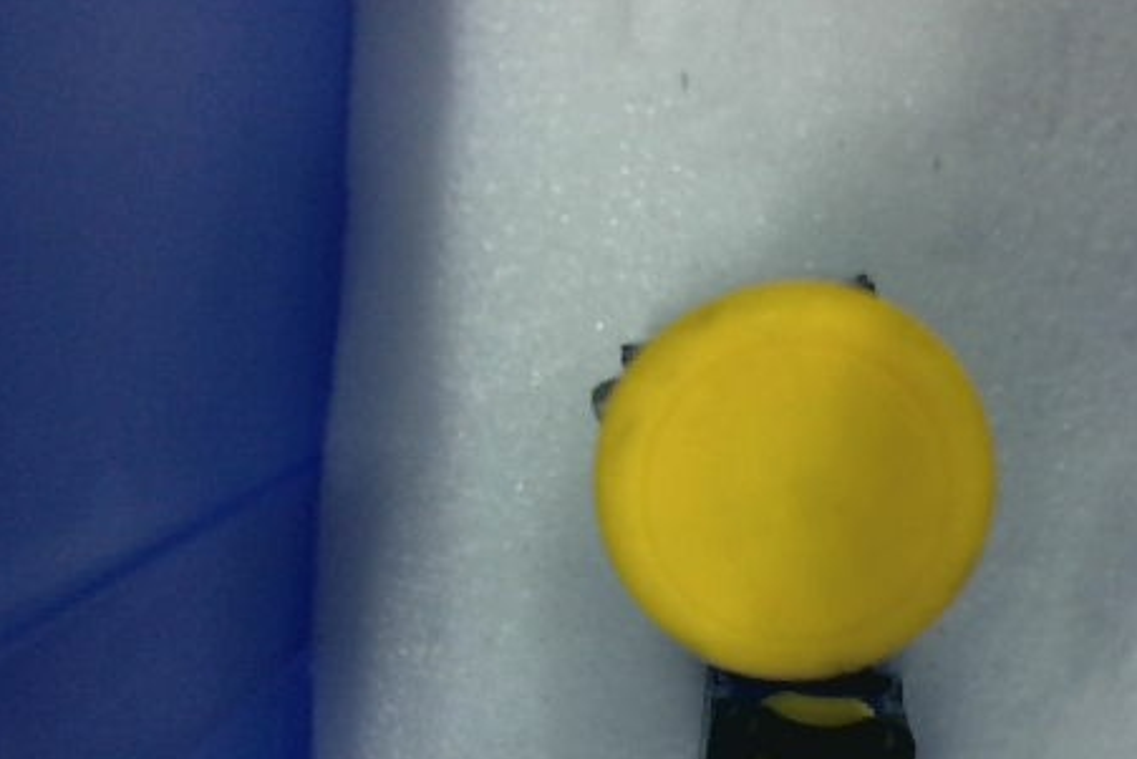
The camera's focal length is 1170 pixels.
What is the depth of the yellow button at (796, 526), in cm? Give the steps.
Actual span: about 3.8 cm
Edges: (796, 283), (796, 679)
Span in the image = 679 - 283 = 396 px
Depth = focal length * actual span / span in the image = 1170 * 3.8 / 396 = 11.2 cm
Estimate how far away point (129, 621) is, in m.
0.136
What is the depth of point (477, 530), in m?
0.188
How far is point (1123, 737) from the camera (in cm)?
19.7
